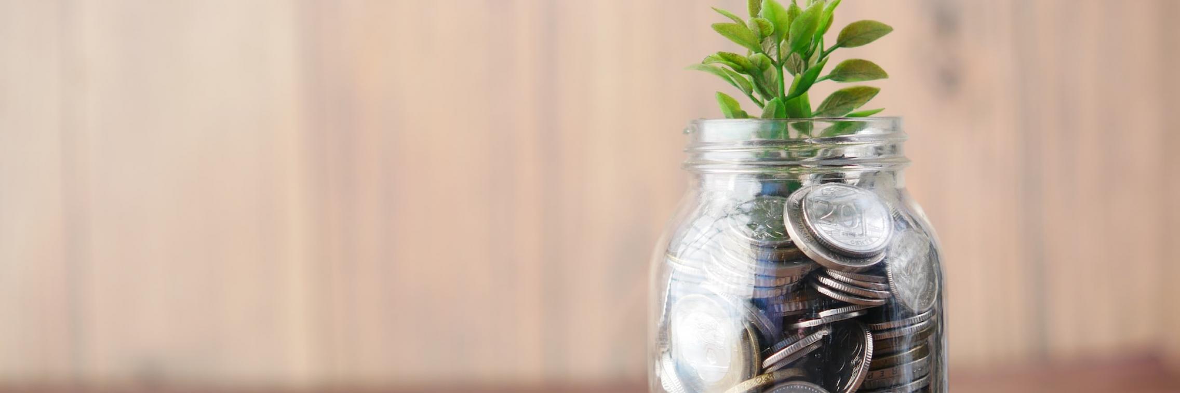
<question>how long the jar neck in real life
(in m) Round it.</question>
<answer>It's 0.05 m long.</answer>
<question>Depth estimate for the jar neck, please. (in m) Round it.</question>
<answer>Estimated at 0.26 m.</answer>
